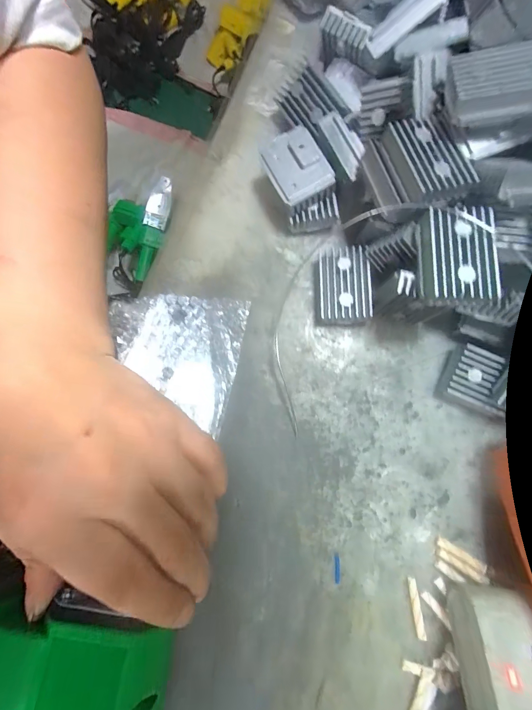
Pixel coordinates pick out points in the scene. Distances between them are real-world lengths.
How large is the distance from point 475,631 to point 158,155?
135.4 centimetres

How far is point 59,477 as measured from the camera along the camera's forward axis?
0.113 metres

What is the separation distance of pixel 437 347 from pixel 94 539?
8.08 inches

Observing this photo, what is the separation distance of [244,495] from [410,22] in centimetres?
29.0

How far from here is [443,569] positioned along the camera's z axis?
0.179 m

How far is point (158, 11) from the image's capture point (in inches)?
45.22

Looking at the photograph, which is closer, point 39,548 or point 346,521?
point 39,548

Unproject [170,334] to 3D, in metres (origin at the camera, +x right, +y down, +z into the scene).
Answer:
(-0.055, -0.012, 0.185)

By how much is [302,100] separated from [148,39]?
1.426m

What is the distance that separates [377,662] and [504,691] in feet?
0.195

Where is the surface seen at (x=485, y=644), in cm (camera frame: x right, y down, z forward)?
(10.1, 13.3, 14.7)

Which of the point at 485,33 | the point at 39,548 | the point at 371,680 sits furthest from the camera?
the point at 371,680

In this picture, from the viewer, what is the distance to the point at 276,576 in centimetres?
18.0

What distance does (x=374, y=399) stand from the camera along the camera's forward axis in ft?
0.648

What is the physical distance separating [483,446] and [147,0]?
1.674 metres

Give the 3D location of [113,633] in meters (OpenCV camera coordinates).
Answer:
(-0.062, 0.112, 0.129)

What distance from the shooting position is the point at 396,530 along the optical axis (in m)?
0.185

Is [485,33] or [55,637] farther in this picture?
[485,33]

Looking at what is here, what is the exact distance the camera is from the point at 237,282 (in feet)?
0.684

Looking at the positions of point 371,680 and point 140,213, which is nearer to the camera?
point 371,680

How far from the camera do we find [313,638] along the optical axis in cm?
17.4

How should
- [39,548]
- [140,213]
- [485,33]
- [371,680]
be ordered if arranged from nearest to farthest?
1. [39,548]
2. [485,33]
3. [371,680]
4. [140,213]

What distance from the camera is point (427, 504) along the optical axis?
0.187 m
